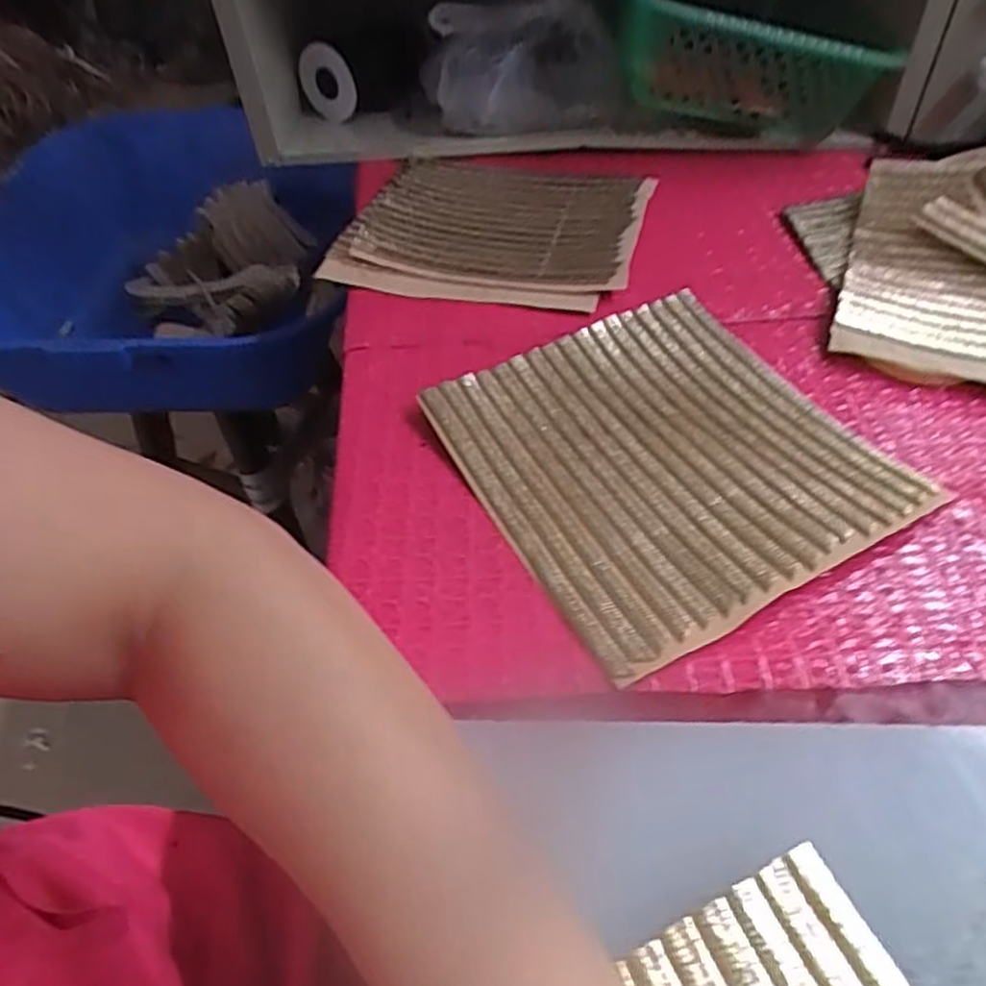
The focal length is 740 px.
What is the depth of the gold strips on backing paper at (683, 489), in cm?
40.9
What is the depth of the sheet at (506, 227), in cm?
56.9
